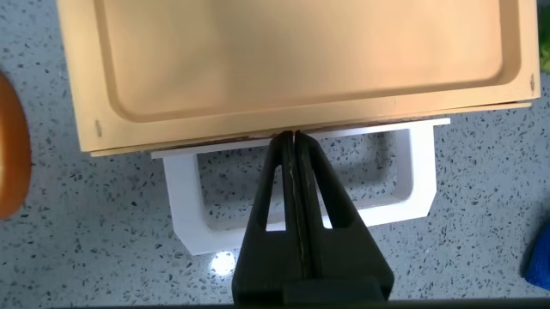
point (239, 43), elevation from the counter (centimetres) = 7.4
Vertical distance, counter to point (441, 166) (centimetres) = 0.0
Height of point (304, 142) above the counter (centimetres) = 7.8
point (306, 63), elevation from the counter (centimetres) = 7.5
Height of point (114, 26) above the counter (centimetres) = 7.3
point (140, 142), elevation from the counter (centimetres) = 7.9
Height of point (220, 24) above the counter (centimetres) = 7.4
